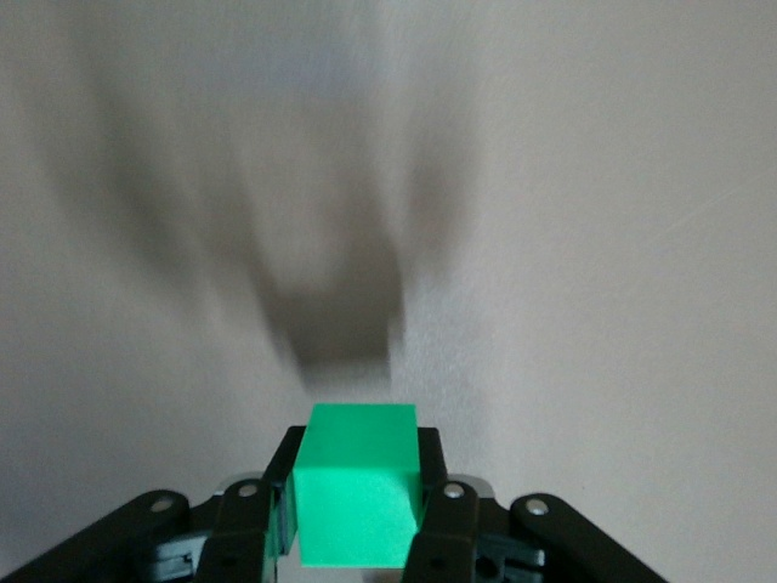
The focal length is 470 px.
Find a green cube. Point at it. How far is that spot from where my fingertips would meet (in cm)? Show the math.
Where the fingertips would meet: pixel (362, 474), depth ≈ 16.4 cm
Green cube: pixel (359, 492), depth ≈ 12.9 cm
Ahead = object depth − fingertip depth = 12.9 − 16.4 = -3.5 cm
Right of the fingertips ≈ 0.1 cm
Down from the fingertips ≈ -0.8 cm
Total distance = √(ahead² + right² + down²) = √((-3.5)² + 0.1² + (-0.8)²) = 3.6 cm
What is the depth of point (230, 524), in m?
0.10
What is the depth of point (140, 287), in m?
0.17
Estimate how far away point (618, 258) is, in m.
0.18
